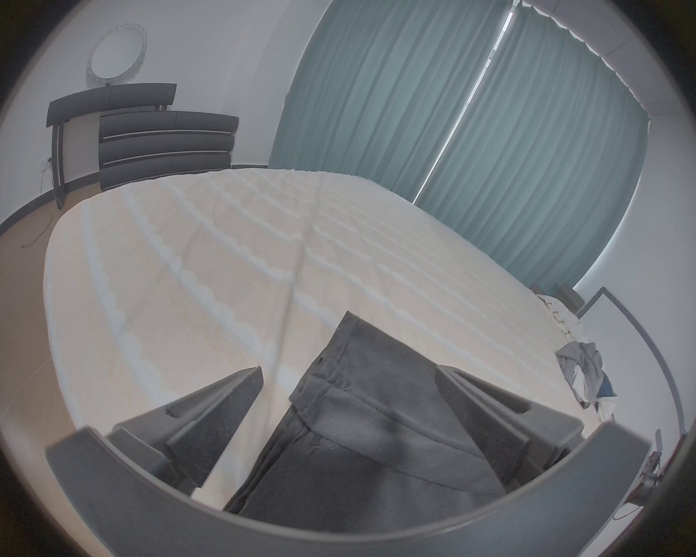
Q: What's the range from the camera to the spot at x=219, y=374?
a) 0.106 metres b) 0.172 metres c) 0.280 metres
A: a)
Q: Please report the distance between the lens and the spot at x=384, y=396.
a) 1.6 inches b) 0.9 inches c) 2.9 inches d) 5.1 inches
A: d)
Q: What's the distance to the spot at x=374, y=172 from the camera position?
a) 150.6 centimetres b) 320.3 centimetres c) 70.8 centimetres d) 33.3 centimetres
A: a)
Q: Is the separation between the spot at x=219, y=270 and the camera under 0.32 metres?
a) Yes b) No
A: a)
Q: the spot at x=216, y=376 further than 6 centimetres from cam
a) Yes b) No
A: a)
